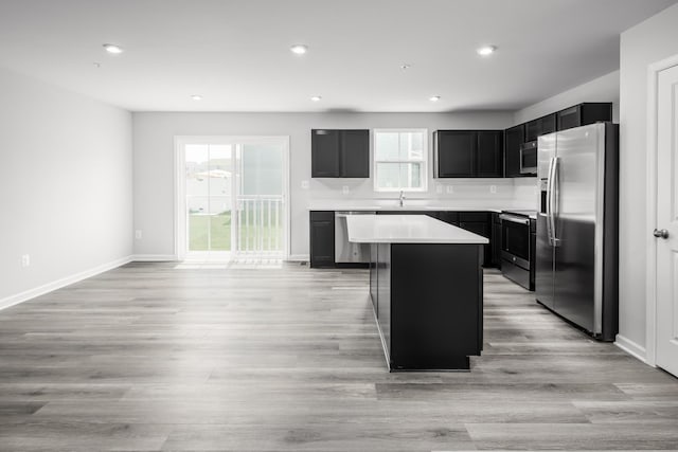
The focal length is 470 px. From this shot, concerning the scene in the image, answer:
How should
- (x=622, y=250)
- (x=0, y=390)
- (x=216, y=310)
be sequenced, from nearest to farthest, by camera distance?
(x=0, y=390)
(x=622, y=250)
(x=216, y=310)

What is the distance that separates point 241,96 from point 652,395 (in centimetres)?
520

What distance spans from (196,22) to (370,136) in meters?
4.14

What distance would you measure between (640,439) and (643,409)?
0.37 m

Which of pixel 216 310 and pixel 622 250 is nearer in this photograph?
pixel 622 250

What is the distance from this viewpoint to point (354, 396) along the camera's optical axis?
98.0 inches

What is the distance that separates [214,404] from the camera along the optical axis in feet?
7.85

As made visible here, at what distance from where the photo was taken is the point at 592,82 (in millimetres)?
5109

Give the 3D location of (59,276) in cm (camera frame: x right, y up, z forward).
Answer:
(-322, -59, 538)

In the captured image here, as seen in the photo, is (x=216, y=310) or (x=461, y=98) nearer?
(x=216, y=310)

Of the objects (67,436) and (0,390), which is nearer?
(67,436)

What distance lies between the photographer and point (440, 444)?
2.02 metres

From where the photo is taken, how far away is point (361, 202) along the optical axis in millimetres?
7199

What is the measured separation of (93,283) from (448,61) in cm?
470

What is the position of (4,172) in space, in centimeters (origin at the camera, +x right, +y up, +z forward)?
(-321, 52, 448)

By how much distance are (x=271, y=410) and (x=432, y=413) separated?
2.63 ft

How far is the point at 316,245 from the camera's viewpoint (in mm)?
6727

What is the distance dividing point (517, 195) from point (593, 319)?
388cm

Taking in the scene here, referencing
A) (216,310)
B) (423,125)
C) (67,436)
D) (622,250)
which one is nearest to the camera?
(67,436)

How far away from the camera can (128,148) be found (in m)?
7.11

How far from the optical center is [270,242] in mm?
7414

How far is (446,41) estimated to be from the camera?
3.77 m

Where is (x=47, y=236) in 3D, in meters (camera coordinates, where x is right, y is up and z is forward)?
(-3.22, -0.12, 5.14)
